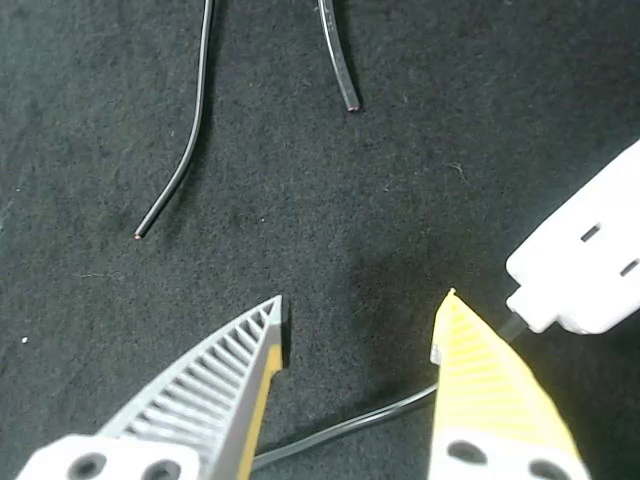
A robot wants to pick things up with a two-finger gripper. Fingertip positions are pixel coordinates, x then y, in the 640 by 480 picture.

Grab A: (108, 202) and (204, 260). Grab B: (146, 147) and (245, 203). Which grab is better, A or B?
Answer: A

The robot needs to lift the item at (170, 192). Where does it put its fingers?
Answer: [[150, 178], [200, 201]]

